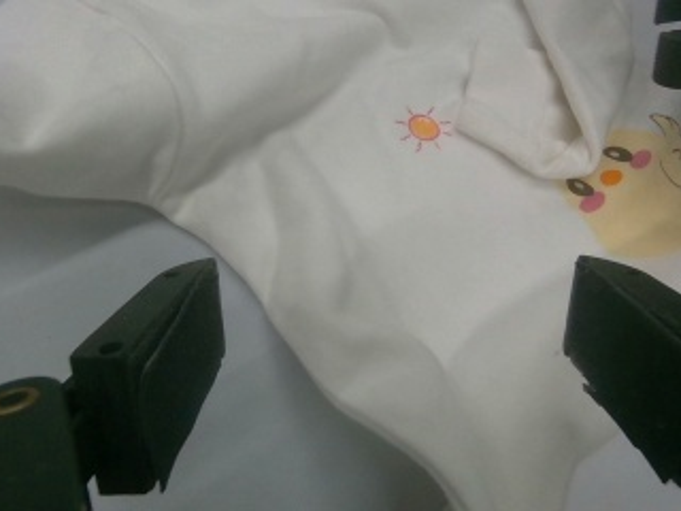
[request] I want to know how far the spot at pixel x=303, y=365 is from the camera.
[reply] 14.5 cm.
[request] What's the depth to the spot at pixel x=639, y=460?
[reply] 15.8 cm.
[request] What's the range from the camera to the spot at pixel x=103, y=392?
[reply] 6.5 cm.
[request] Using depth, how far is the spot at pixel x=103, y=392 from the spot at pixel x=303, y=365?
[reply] 8.4 cm.
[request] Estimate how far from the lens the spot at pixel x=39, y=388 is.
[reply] 6.6 cm.
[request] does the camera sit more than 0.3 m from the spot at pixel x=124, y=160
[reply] No.
